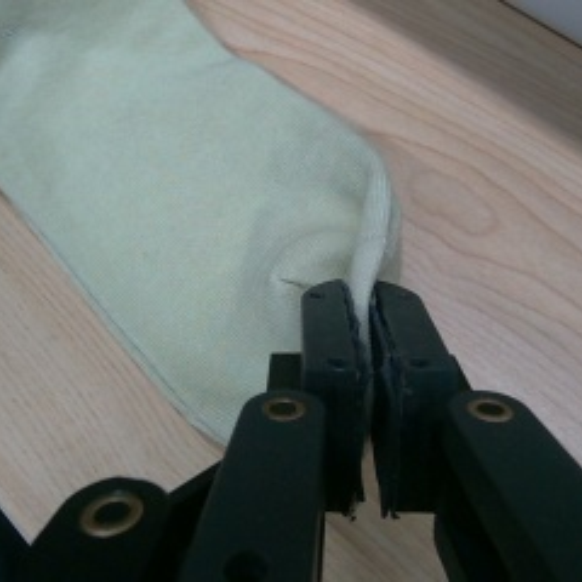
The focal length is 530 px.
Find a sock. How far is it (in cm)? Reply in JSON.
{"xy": [197, 187], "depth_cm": 13.3}
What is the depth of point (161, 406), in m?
0.12
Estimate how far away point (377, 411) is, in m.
0.08
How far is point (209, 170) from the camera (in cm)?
13.5
